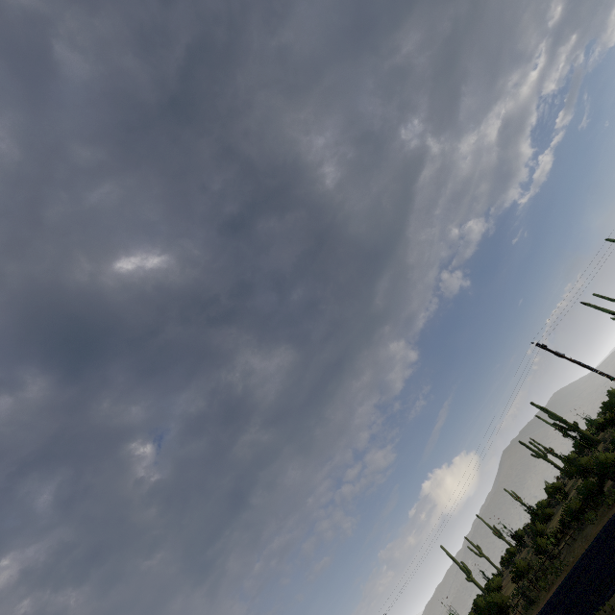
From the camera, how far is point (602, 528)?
18422mm

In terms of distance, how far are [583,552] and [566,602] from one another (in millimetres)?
4763

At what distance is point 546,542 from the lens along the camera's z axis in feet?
95.8

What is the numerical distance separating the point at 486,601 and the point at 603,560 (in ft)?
108

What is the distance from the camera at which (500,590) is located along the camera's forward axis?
153ft

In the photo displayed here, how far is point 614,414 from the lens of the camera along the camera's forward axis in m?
37.9

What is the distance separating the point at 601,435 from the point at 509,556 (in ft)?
88.1

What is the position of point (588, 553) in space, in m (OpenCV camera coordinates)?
(16.51, 14.42, 18.06)

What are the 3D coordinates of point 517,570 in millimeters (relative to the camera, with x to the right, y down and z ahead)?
(21722, 27190, 31812)

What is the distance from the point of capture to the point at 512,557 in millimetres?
52969

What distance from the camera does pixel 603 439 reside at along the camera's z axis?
3659 centimetres

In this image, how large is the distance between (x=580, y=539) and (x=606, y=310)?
122ft

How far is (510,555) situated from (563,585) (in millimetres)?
47311

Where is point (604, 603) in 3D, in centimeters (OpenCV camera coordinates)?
(1180, 1176, 1220)

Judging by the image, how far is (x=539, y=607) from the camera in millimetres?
20922

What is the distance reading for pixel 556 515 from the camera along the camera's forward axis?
38812 mm

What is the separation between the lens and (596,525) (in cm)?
2020
